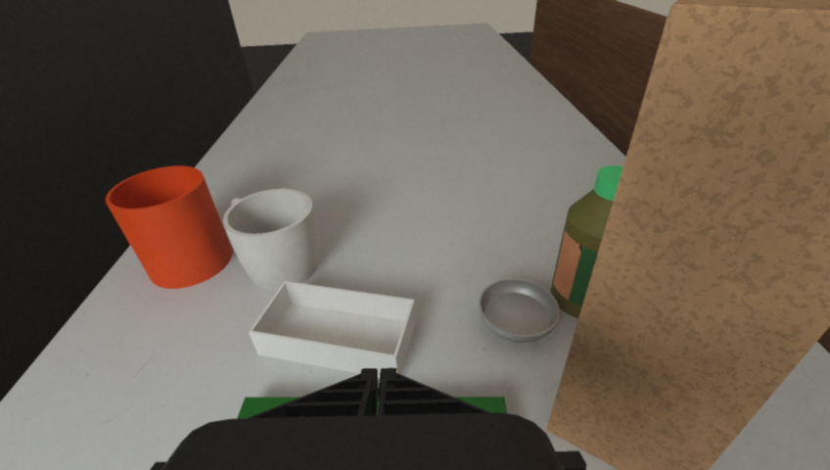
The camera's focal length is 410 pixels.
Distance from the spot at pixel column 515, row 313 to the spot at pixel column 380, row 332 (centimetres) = 11
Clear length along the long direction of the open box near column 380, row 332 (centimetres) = 11
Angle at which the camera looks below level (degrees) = 37
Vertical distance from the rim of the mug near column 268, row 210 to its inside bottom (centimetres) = 6
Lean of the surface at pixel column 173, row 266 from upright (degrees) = 0
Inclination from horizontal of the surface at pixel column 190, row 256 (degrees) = 90
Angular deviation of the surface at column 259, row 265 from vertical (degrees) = 4
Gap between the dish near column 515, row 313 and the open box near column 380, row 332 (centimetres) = 5
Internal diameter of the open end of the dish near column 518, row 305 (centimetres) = 6
